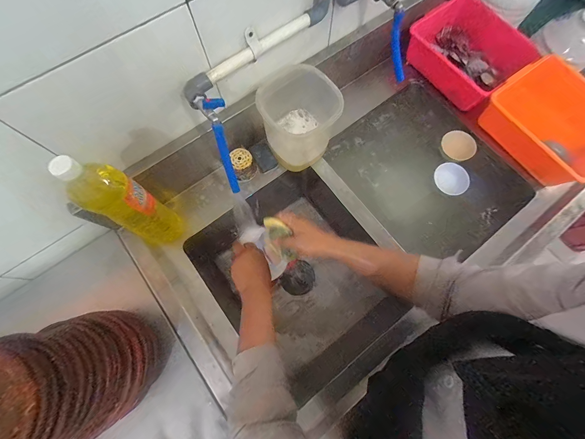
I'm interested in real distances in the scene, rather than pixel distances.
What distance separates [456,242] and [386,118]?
1.262ft

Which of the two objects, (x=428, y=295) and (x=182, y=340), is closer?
(x=428, y=295)

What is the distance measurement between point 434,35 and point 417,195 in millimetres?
484

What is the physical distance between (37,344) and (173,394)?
26.7 centimetres

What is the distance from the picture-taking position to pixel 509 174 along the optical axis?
2.271 ft

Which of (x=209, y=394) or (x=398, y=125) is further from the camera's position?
(x=398, y=125)

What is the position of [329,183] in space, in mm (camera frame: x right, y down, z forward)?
(98, -94, 684)

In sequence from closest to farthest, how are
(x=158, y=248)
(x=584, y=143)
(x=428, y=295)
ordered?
1. (x=428, y=295)
2. (x=158, y=248)
3. (x=584, y=143)

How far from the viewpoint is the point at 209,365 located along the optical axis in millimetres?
553

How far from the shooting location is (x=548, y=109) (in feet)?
2.261

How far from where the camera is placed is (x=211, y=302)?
0.606 meters

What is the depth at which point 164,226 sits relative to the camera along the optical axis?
2.116 feet

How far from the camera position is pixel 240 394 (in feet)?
1.240

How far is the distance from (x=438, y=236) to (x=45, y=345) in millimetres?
812

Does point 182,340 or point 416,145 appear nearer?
point 182,340

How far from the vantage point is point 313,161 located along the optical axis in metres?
0.695

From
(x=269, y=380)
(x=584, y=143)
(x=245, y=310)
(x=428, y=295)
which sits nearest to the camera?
(x=269, y=380)

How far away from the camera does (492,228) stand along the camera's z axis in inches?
25.84

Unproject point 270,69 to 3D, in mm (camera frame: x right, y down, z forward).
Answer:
(-46, -319, 550)

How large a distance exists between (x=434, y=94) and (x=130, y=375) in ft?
3.309

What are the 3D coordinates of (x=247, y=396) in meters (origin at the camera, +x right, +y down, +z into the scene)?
(-0.065, 0.253, 0.371)

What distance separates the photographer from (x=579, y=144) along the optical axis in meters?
0.694

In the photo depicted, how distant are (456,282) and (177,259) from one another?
578 mm
